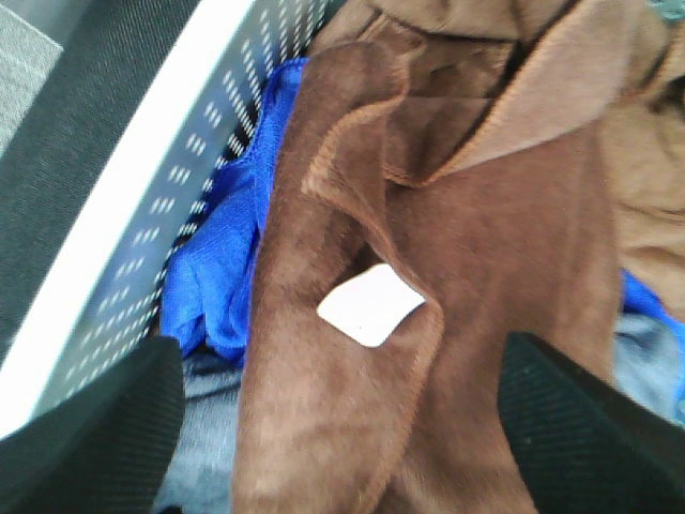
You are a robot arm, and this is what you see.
Operator: Please find the distance between the blue cloth at [215, 290] and the gripper's fingertips.
Robot: 0.089m.
Operator: Tell me whether the rust-brown towel at [471, 246] is left or right of the end effector.
Robot: Right.
Operator: I want to point straight at the grey basket at [162, 182]. In my camera view, up or down?
Robot: Up.
